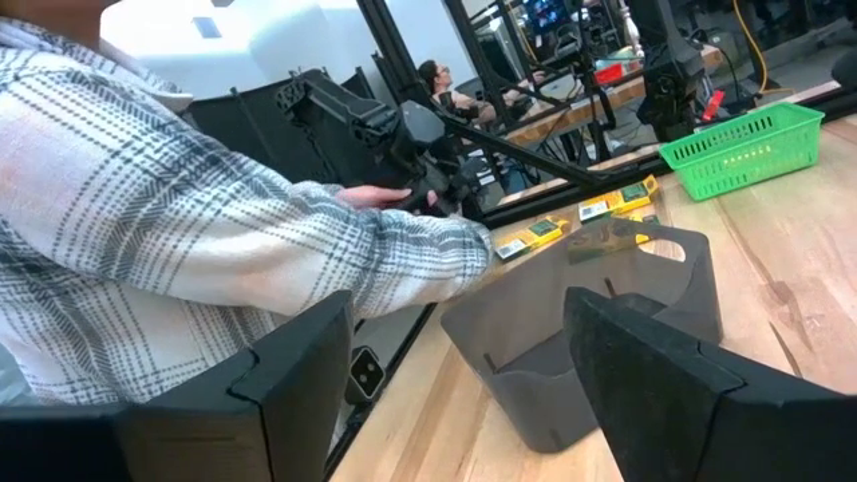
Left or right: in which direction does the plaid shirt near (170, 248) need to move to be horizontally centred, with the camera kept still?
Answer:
Right.
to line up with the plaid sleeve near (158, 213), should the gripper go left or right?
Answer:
Left.
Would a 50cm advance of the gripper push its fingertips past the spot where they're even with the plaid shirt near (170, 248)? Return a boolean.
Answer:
True
